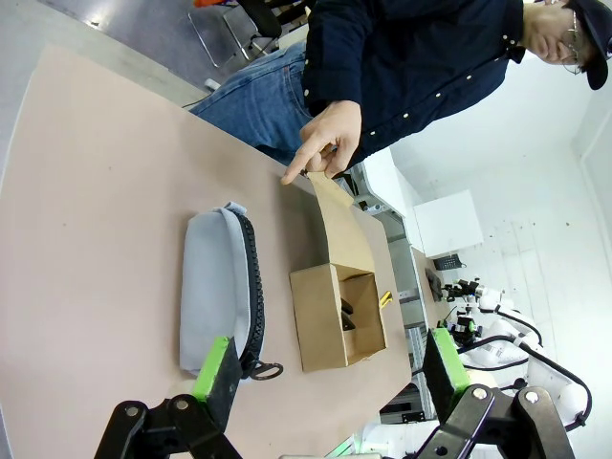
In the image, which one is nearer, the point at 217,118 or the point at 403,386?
the point at 217,118

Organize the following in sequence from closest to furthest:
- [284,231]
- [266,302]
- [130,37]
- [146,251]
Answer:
[146,251], [266,302], [284,231], [130,37]

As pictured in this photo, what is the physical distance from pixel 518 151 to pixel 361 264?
3.070 meters

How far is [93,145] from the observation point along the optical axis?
0.341 metres

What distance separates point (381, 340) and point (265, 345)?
1.102 feet

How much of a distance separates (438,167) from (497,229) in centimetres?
89.7

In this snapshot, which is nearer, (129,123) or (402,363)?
(129,123)

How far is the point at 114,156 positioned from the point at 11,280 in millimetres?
196

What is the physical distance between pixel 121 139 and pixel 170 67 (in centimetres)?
164.4

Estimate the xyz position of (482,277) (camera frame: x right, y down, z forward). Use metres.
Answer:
(1.777, 0.437, 3.191)

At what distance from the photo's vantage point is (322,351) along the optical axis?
57.4cm

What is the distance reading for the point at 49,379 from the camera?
0.232m

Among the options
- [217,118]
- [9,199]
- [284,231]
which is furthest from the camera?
[217,118]

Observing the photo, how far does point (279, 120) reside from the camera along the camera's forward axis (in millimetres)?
758

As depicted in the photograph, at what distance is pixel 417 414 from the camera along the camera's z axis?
6.395 ft

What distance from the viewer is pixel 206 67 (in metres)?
1.993

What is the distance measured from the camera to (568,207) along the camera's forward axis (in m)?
2.778

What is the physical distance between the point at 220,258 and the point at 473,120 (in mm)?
2704

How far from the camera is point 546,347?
8.828 feet

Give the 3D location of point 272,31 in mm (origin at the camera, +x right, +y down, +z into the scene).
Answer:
(-207, -1202, 1796)

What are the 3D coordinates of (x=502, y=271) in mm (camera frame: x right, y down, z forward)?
(1957, 365, 3082)

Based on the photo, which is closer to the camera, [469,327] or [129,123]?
[129,123]

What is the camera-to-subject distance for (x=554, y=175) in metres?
2.888
